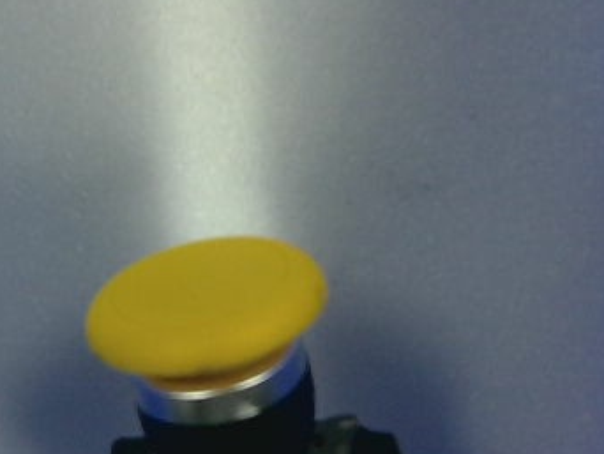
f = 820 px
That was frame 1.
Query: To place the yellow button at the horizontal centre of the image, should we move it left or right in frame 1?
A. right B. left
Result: A
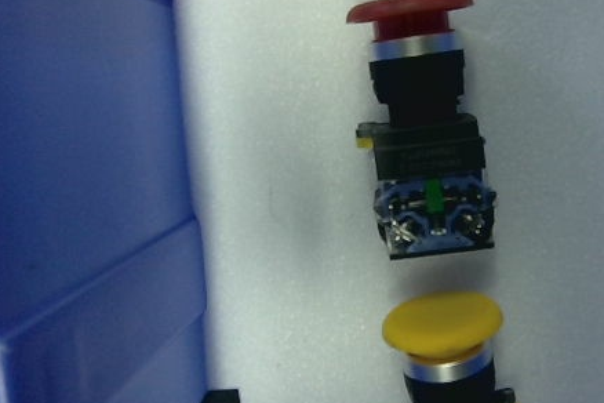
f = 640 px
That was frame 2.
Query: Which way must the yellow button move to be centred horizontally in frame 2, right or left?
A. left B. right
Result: A
